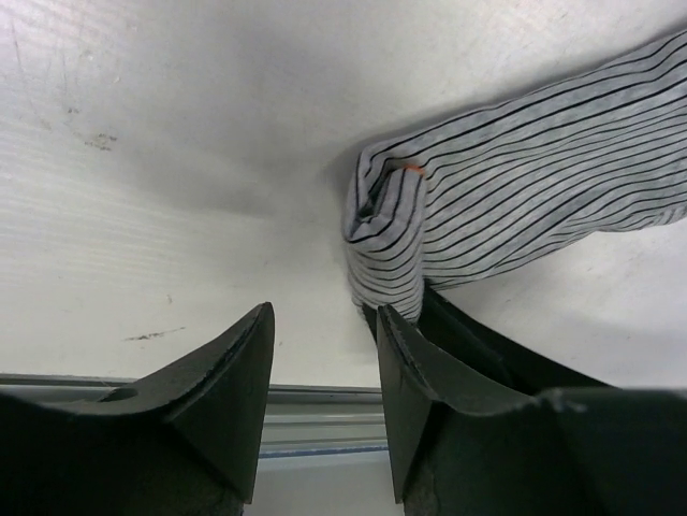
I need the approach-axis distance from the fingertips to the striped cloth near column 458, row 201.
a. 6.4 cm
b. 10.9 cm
a
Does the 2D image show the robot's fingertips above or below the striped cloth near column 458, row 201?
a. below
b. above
a
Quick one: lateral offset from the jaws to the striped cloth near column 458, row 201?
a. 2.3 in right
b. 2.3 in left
a
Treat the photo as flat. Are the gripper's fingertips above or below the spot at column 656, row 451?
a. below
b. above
b
